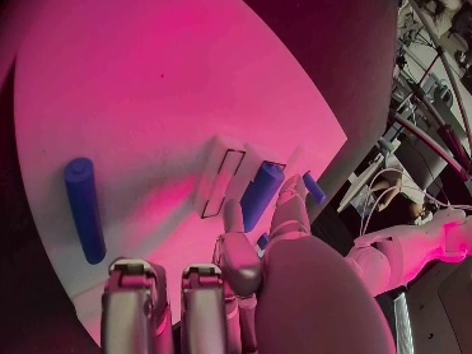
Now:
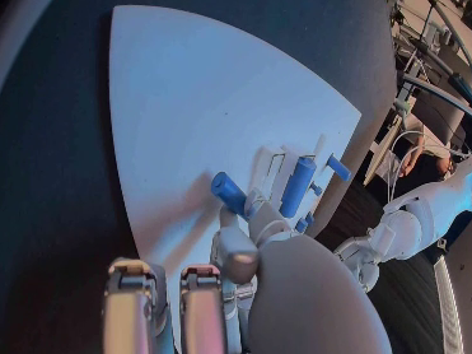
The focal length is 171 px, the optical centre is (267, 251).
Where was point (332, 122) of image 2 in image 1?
[313, 135]
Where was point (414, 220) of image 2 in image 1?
[383, 260]
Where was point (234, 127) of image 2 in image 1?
[178, 100]
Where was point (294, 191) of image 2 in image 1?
[256, 202]
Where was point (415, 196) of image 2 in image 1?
[388, 236]
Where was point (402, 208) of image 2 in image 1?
[373, 245]
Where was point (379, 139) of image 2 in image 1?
[359, 171]
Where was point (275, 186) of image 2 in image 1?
[230, 190]
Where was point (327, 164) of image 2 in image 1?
[302, 181]
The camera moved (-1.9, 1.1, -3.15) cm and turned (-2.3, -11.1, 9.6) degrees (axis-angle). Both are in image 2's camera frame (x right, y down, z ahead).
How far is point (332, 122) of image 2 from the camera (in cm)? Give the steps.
Match in image 1: (313, 135)
Lens distortion: too large to triangulate
Depth by eye ≈ 20.4 cm
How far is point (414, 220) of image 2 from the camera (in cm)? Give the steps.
Match in image 1: (383, 260)
Lens distortion: too large to triangulate
Depth by eye ≈ 28.0 cm
